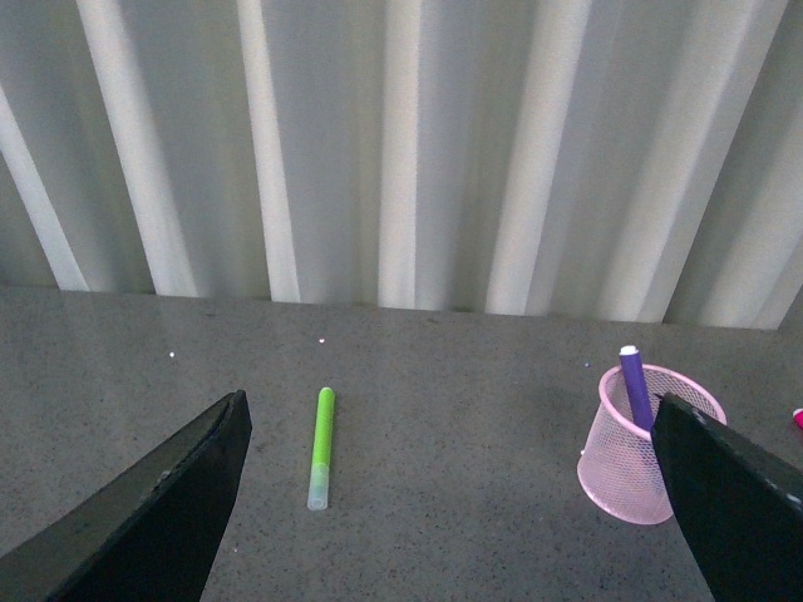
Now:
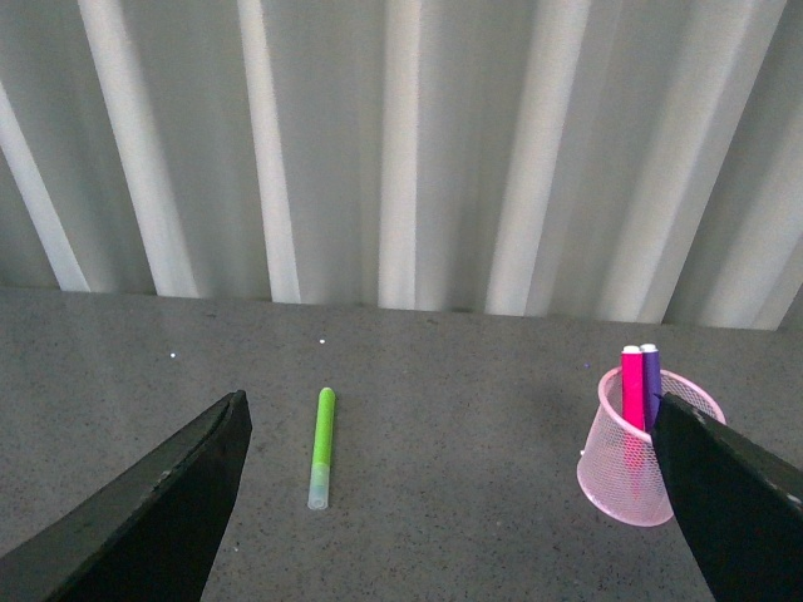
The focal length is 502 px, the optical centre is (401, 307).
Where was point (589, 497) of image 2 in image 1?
[590, 496]
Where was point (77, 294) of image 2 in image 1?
[75, 293]
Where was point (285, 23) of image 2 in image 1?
[284, 21]
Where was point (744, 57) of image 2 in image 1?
[745, 55]
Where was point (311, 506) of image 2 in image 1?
[311, 506]
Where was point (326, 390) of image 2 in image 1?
[326, 390]
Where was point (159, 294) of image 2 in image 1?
[158, 293]
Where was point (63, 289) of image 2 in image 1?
[62, 288]
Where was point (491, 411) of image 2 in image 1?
[491, 411]
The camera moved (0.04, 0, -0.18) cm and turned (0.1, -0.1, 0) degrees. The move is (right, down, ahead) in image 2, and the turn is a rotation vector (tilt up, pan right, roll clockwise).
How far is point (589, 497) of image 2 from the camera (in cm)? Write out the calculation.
Same point in image 1: (590, 496)
Lens distortion: small
Corrected for the turn = (590, 496) rotated by (-0.1, 0.1, 0) degrees = (591, 497)
Disparity in x = 591 - 589 = 2 px, too small to triangulate
Depth by eye ~ 42.1 cm
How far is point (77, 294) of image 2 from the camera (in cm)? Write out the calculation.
Same point in image 1: (75, 293)
Lens distortion: small
Corrected for the turn = (75, 293) rotated by (-0.1, 0.1, 0) degrees = (76, 294)
Disparity in x = 76 - 77 = -1 px, too small to triangulate
Depth by eye ~ 67.6 cm
